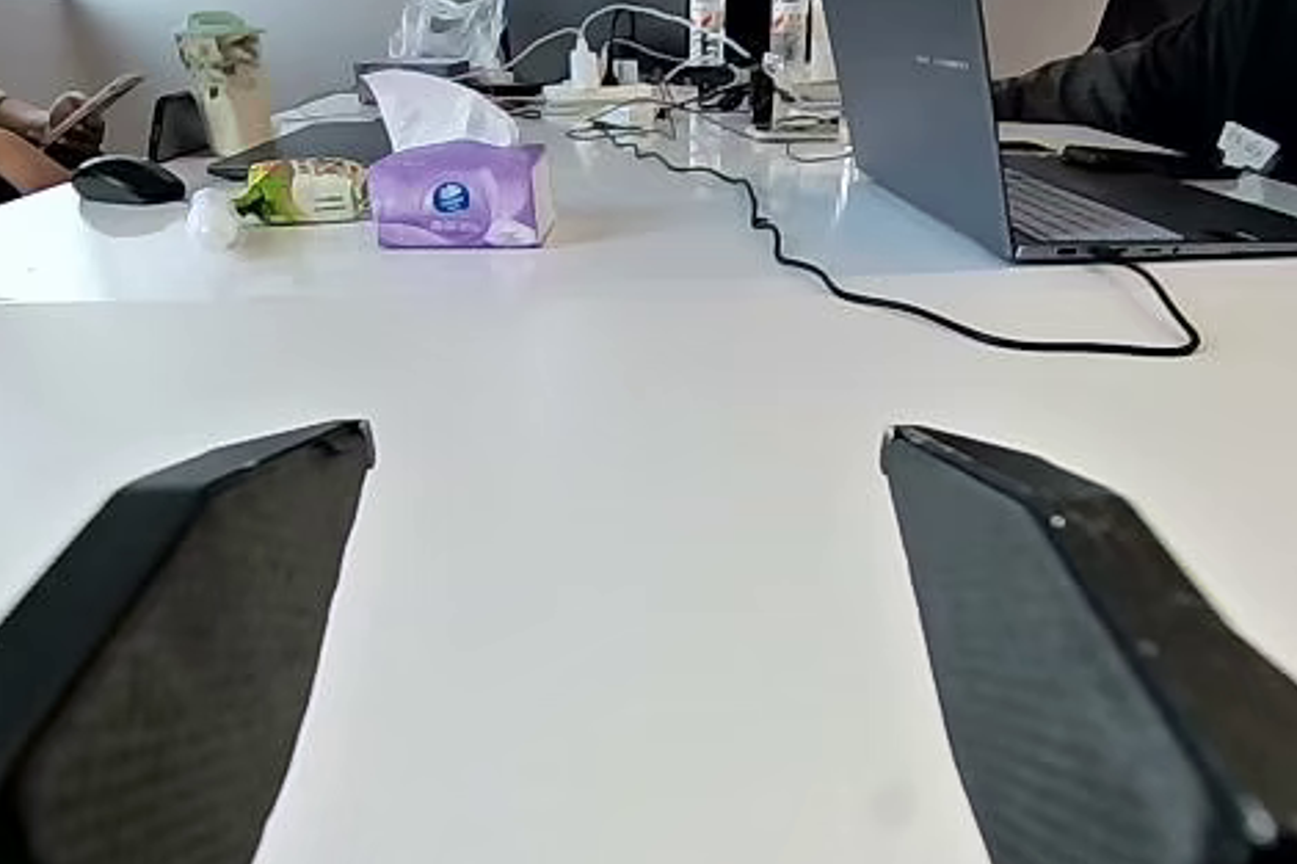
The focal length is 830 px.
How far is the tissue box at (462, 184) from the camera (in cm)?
55.3
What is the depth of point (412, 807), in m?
0.183
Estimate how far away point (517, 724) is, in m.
0.203
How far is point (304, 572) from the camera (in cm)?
8.4
